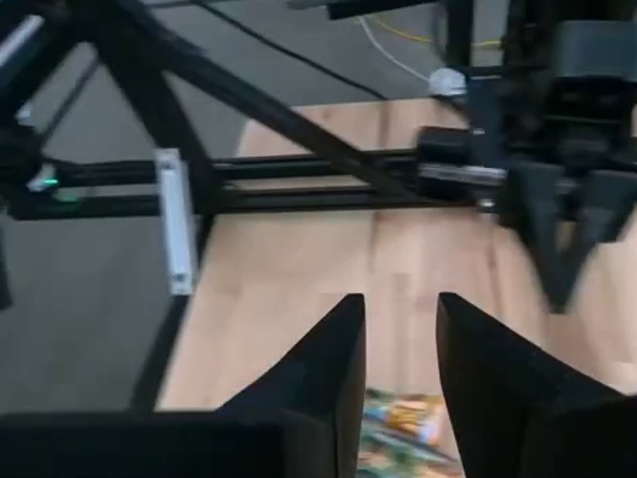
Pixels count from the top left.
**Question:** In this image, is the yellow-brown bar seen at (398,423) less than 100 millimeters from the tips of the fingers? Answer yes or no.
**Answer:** No.

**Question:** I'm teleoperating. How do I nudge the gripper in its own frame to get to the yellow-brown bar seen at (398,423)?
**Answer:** Right by 25 millimeters, then down by 219 millimeters, then forward by 198 millimeters.

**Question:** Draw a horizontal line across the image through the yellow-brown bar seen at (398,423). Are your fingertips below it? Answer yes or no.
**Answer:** No.

